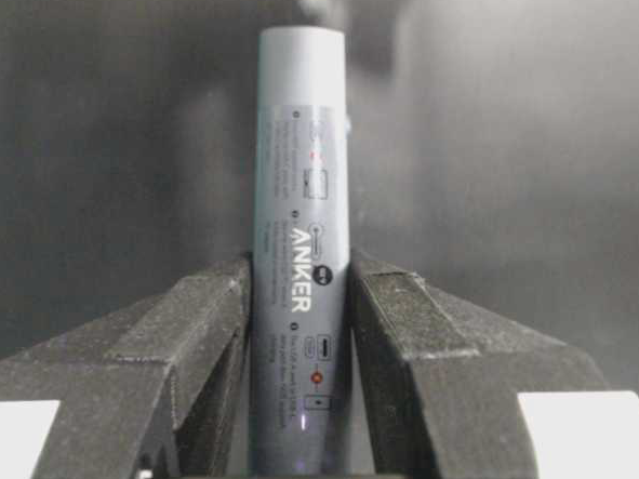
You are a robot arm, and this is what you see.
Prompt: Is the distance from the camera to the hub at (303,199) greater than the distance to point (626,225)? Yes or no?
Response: no

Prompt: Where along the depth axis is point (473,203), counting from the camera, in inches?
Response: 11.1 in

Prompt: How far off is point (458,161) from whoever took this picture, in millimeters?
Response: 289 mm

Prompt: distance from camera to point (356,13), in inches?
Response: 12.5 in

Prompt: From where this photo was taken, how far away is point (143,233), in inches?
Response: 10.8 in

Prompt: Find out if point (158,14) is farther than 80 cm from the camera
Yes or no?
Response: no

